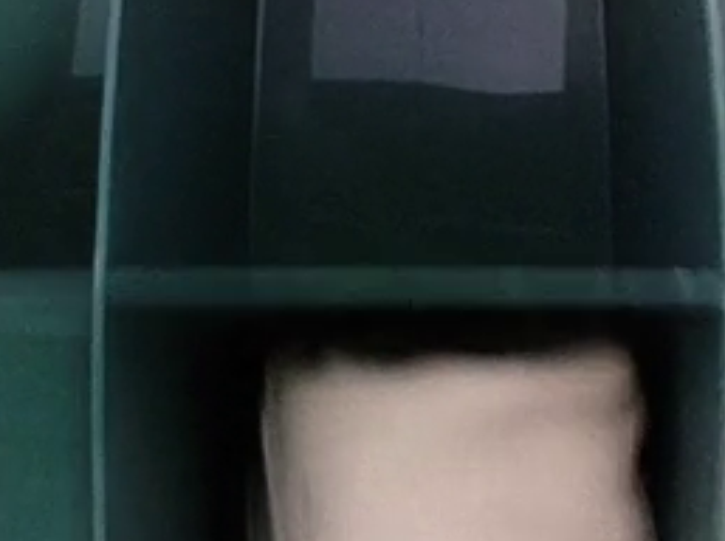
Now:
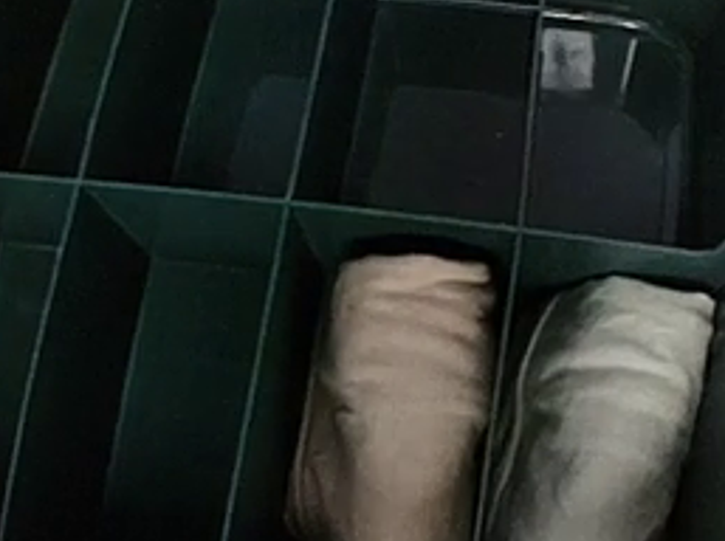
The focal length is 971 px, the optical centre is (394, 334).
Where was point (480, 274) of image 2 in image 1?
[613, 379]
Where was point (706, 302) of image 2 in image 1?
out of view
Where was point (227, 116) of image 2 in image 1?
[16, 18]
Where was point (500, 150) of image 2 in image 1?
[554, 11]
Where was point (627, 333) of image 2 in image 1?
out of view
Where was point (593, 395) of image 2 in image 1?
out of view
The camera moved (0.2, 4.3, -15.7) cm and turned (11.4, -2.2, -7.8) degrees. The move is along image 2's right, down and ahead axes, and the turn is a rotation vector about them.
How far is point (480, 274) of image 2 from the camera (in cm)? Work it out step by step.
Match in image 1: (613, 379)
Lens distortion: small
Corrected for the turn = (613, 379) rotated by (-11.4, 2.2, 7.8) degrees = (638, 612)
Disparity in y = 612 - 274 = 338 px
Pixels from centre = 612 - 334 = 278 px
Depth = (focal length · move down - pixels from centre · move ahead) / disparity = (971 · 4.3 - 278 · (-15.7)) / 338 = (4175.3 - (-4364.6)) / 338 = 8539.9 / 338 = 25.3 cm
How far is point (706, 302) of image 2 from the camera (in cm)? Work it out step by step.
Match in image 1: out of view, so can't triangulate
Estimated depth ≈ 25.2 cm
